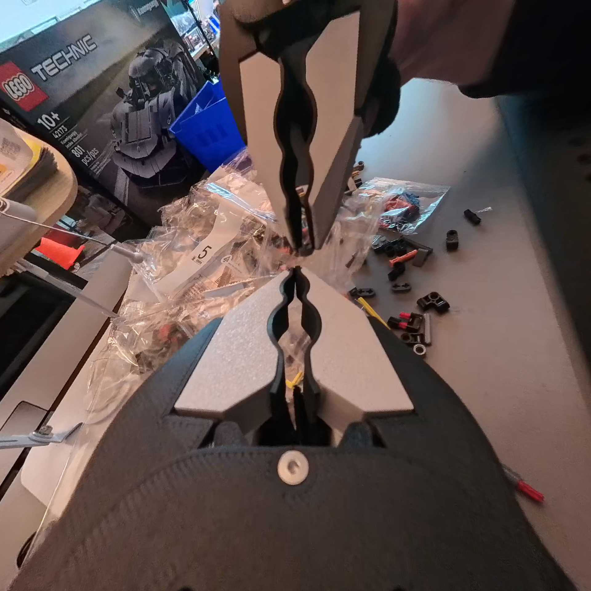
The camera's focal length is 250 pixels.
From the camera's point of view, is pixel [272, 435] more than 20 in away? no
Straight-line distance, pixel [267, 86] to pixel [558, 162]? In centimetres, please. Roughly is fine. Close to 22 cm.
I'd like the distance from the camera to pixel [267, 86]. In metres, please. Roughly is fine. Maybe 0.13 m.
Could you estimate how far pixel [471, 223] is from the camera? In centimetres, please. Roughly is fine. Estimated at 21 cm.
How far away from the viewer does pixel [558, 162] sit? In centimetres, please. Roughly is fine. I'd say 18 cm.
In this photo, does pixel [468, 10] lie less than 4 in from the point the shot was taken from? no
